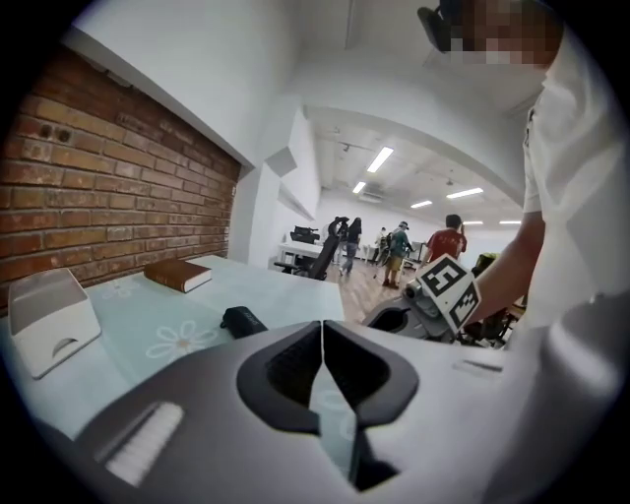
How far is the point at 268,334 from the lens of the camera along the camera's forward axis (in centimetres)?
7.5

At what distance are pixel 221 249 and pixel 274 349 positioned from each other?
1181 millimetres

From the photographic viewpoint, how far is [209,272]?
1.648 ft

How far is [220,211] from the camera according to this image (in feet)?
2.967

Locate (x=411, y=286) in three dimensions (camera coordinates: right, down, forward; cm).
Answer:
(14.2, 6.1, 20.1)

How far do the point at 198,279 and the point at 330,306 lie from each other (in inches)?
19.36

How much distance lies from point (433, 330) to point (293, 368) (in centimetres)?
18.9

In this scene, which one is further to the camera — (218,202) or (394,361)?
(218,202)

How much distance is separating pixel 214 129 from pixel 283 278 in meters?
0.874

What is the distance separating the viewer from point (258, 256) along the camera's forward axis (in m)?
1.261

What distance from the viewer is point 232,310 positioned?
300 millimetres

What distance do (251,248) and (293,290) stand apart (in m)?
0.683

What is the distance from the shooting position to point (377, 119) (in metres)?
1.119

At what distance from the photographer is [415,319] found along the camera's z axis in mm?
175

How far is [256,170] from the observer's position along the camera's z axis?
40.52 inches

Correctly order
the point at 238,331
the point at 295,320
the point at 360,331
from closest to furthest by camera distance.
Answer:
the point at 360,331
the point at 238,331
the point at 295,320

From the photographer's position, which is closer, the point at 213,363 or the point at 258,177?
the point at 213,363

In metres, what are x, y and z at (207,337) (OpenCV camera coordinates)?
(-0.242, 0.195, 0.245)

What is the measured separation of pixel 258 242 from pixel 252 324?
1.044 m

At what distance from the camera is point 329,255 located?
1.023 metres

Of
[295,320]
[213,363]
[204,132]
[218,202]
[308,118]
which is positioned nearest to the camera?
[213,363]

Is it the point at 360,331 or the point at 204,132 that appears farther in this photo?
the point at 204,132

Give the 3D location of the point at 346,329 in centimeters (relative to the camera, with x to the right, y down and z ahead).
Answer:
(1.8, 5.4, 8.8)
